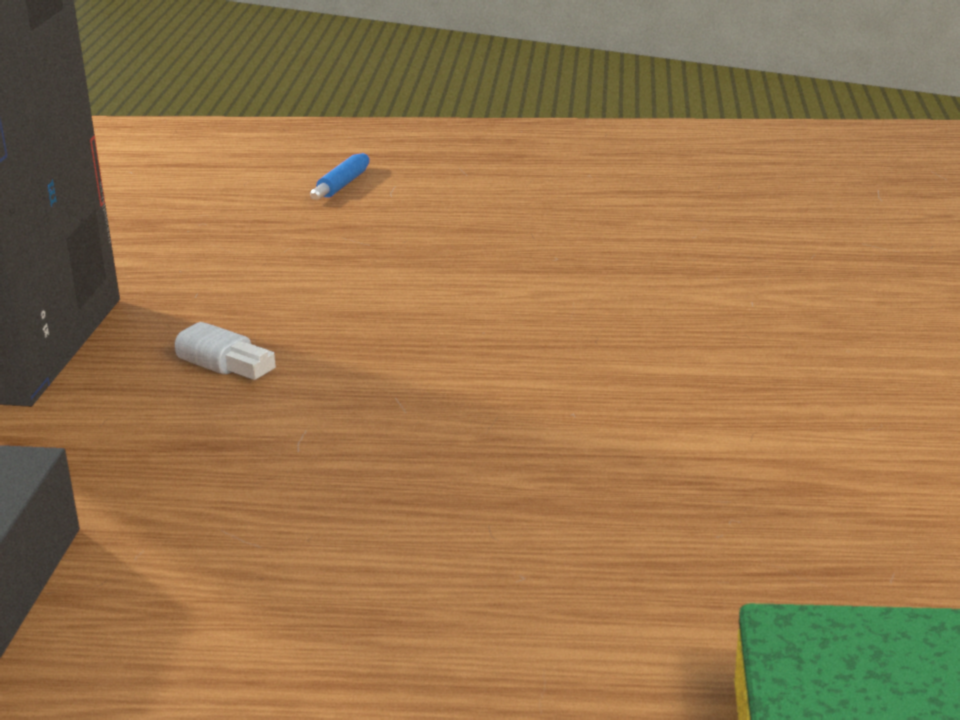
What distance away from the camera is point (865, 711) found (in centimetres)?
37.1

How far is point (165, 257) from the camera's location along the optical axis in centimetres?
68.5

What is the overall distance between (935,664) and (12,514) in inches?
10.35

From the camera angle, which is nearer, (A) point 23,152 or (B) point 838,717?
(B) point 838,717

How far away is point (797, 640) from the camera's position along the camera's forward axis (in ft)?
1.296

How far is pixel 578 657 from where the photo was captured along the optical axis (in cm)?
43.4

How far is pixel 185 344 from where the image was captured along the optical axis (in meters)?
0.590

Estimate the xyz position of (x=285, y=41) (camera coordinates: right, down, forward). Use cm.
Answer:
(-51.5, -84.4, 403.0)

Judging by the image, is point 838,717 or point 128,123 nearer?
point 838,717

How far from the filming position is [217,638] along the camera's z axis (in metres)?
0.445

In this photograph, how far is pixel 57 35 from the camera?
0.573 meters

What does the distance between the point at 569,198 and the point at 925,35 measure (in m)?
2.984

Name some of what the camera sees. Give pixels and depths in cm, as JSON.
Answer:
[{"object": "plug", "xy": [340, 176], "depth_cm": 74.4}]

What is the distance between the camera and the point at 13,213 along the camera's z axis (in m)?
0.544

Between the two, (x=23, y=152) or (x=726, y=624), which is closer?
(x=726, y=624)

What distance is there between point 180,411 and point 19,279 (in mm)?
75

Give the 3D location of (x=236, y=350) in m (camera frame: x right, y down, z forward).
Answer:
(-0.093, -0.004, 0.582)

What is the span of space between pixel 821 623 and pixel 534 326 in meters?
0.240
